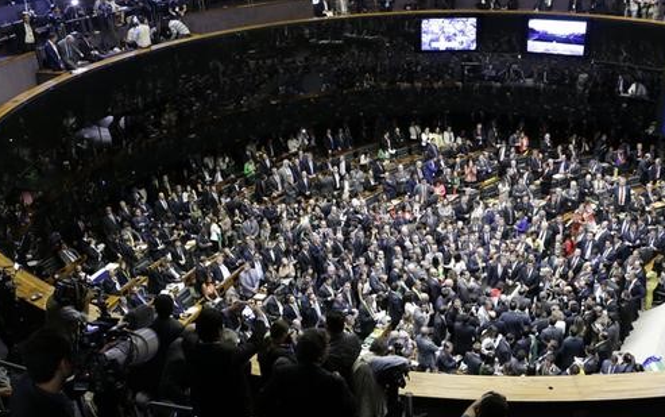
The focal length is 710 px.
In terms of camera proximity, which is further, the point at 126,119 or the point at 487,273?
the point at 126,119

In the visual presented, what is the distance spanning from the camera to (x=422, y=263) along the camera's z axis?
14.4 metres

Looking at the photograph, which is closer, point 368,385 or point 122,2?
point 368,385

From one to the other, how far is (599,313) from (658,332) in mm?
1509

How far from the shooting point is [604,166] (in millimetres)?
18812

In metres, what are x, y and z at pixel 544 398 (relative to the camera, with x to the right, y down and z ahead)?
(1.89, 1.70, 6.14)

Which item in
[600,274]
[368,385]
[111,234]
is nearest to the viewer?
[368,385]

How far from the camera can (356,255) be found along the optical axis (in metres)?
15.3

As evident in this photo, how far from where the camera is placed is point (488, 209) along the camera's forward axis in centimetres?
1683

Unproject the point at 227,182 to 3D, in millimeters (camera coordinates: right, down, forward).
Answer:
(-2849, -692, 19623)

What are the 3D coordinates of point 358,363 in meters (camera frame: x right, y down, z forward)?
(0.18, 1.09, 4.92)

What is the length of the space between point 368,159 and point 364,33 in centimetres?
385

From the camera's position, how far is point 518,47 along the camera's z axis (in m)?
21.5

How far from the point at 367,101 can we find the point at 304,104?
220cm

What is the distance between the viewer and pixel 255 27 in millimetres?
19638

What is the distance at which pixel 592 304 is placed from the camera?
11.5m

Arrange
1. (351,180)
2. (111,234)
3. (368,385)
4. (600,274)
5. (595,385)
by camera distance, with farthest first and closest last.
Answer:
1. (351,180)
2. (111,234)
3. (600,274)
4. (595,385)
5. (368,385)

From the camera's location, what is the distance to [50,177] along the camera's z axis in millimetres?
14566

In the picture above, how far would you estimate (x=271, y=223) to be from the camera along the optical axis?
17187 mm

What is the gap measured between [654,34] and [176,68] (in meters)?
12.6

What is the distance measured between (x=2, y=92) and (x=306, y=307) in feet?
22.4

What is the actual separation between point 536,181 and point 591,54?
182 inches

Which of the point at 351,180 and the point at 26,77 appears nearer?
the point at 26,77
